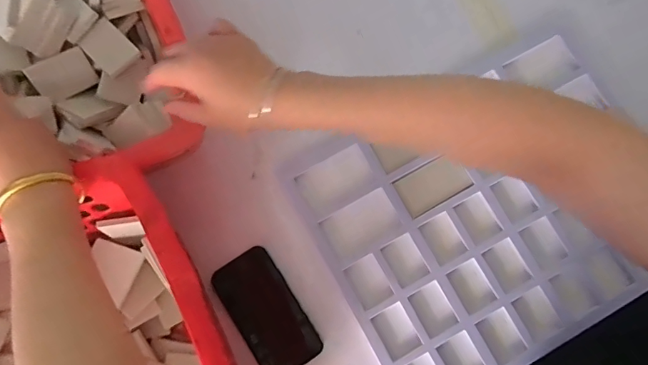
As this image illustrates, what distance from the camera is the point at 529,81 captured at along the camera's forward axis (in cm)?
57.1

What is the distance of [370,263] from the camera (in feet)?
1.752

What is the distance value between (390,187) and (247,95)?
0.800ft

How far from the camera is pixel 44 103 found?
1.526 ft

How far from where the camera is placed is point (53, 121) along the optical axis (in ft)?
1.537

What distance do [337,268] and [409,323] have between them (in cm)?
10.6

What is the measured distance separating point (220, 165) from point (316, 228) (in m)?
0.144

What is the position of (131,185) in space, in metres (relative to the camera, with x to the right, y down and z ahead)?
(-0.166, 0.003, 0.412)

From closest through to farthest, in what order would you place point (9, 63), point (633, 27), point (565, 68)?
point (9, 63), point (565, 68), point (633, 27)

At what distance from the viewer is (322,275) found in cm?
53.7

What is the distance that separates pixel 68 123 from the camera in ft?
1.567

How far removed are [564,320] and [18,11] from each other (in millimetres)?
641

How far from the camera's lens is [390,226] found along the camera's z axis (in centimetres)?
54.1

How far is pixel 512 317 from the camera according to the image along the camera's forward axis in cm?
50.3

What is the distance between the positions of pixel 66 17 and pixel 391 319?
0.467 metres

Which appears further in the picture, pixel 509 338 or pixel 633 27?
pixel 633 27

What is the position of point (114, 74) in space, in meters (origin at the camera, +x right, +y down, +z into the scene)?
(-0.211, -0.109, 0.485)

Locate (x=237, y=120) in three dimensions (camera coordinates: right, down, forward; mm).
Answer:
(-69, -50, 377)

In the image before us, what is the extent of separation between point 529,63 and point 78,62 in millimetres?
519

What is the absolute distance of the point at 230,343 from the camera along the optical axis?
1.749 feet

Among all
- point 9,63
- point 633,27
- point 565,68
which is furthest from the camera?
point 633,27

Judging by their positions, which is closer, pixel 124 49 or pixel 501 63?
pixel 124 49

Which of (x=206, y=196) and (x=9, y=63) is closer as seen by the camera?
(x=9, y=63)
